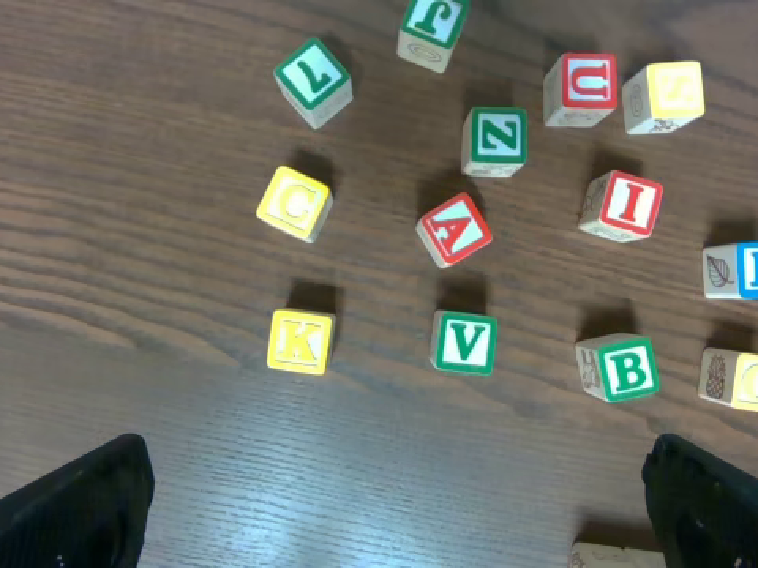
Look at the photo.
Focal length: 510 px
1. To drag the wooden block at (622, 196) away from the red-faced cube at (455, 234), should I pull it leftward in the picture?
no
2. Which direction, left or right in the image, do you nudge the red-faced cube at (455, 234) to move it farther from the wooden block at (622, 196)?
left
